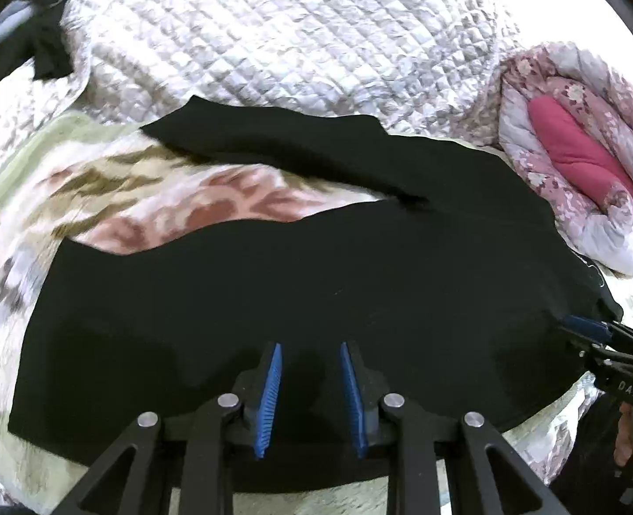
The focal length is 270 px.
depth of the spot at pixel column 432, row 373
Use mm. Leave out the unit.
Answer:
140
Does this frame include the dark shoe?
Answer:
nope
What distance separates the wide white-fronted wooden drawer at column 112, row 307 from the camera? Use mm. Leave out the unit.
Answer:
not visible
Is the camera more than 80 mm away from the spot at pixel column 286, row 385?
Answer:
yep
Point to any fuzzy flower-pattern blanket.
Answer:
column 106, row 204
